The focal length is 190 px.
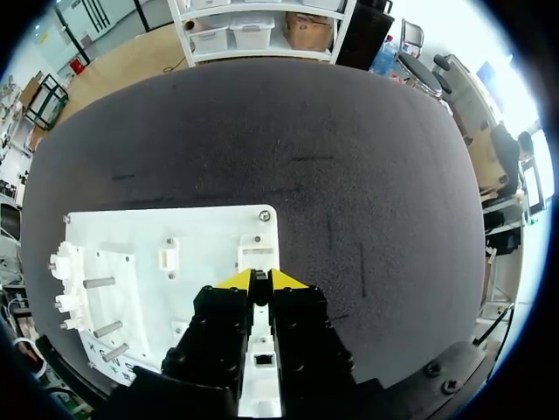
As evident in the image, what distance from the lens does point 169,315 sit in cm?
13.1

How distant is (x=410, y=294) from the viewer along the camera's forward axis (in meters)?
0.15

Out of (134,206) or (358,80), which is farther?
(358,80)

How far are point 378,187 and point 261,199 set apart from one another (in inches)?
4.95

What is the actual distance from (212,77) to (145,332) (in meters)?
0.32

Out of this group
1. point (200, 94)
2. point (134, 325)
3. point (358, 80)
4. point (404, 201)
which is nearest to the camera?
point (134, 325)

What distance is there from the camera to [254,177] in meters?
0.17

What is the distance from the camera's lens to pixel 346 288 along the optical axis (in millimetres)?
151

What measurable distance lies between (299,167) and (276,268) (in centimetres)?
9.7

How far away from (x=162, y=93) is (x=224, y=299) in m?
0.27

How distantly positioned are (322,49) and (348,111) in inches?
50.21

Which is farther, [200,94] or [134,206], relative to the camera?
[200,94]

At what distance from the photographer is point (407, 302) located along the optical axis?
147 mm

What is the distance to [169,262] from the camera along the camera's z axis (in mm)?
133

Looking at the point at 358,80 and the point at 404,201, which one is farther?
the point at 358,80

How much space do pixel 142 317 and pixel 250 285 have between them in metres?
0.14

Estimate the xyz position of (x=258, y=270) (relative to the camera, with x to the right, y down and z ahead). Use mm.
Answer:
(-7, 47, 125)

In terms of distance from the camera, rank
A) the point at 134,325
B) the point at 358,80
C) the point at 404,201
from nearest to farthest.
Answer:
the point at 134,325
the point at 404,201
the point at 358,80

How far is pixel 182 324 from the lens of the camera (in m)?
0.13

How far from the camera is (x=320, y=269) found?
0.506 ft

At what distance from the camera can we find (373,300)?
0.15 meters

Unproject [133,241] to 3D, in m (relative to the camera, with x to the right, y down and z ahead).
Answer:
(-0.134, 0.037, 0.144)

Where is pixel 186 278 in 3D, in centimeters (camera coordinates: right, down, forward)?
(-7.2, 6.4, 14.0)
